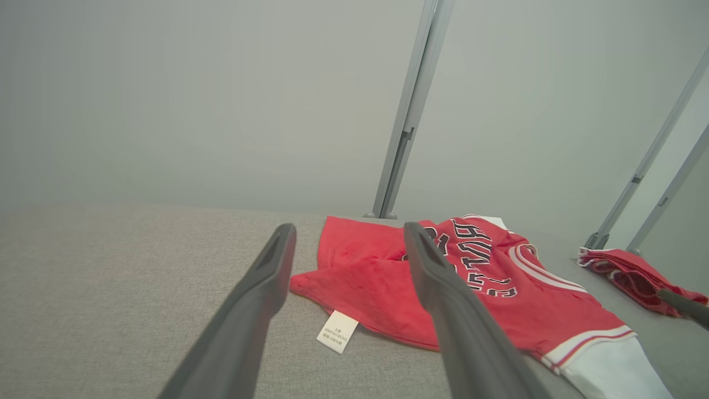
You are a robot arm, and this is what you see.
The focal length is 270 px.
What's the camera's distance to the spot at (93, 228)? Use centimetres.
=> 31.9 cm
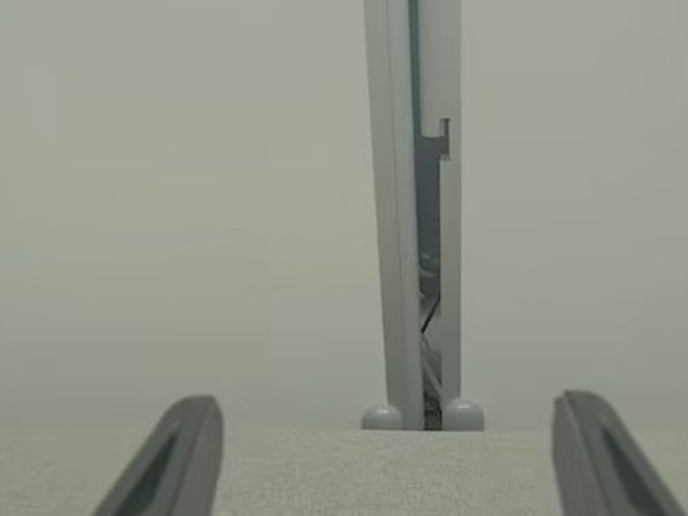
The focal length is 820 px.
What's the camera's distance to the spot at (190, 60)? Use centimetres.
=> 68.2 cm
